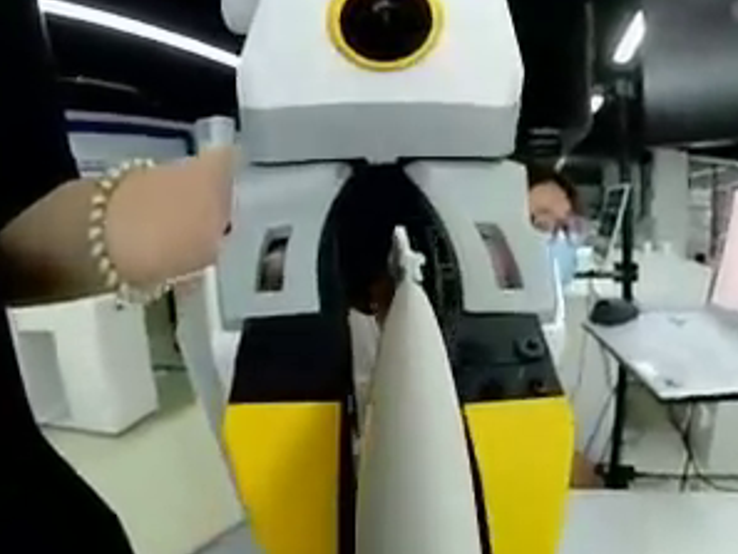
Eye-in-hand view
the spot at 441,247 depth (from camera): 0.4 feet
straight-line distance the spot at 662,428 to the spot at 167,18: 14.4 feet
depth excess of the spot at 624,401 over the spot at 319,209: 4.7 feet
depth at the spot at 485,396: 0.3 feet
